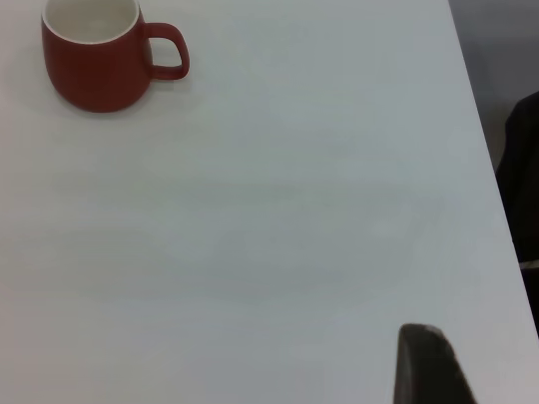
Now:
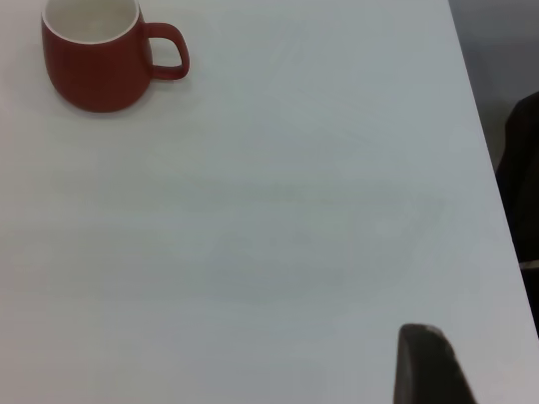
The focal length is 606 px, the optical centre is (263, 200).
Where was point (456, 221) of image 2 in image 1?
[456, 221]
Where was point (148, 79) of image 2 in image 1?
[148, 79]
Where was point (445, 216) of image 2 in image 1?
[445, 216]
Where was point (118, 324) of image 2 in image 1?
[118, 324]
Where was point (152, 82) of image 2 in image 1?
[152, 82]
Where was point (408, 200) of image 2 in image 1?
[408, 199]
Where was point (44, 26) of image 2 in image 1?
[44, 26]
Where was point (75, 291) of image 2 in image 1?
[75, 291]
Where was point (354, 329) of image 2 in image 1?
[354, 329]
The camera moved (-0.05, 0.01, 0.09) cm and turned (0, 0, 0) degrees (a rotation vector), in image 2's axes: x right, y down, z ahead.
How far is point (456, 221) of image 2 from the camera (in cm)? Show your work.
Same point in image 1: (456, 221)
Lens distortion: small
Corrected for the turn = (456, 221) rotated by (0, 0, 0) degrees = (456, 221)
Disparity in x = 456 - 456 = 0 px, too small to triangulate
Depth by eye ≈ 55.7 cm
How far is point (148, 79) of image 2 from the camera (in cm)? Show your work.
Same point in image 1: (148, 79)
Lens distortion: small
Corrected for the turn = (148, 79) rotated by (0, 0, 0) degrees = (148, 79)
Disparity in x = 148 - 148 = 0 px, too small to triangulate
Depth by eye ≈ 57.5 cm
